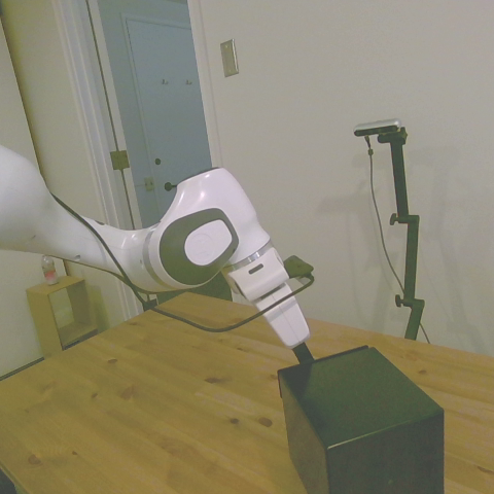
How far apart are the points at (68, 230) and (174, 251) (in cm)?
14.6
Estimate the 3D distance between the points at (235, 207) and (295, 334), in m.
0.185
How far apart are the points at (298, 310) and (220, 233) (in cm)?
14.0
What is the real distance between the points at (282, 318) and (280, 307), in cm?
1.5
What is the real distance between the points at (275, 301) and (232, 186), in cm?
16.4
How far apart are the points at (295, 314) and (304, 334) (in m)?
0.030
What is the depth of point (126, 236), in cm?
57.0
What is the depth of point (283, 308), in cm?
51.5
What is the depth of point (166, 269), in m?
0.481
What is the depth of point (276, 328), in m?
0.515
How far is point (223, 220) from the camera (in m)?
0.513
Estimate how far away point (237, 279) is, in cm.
55.2
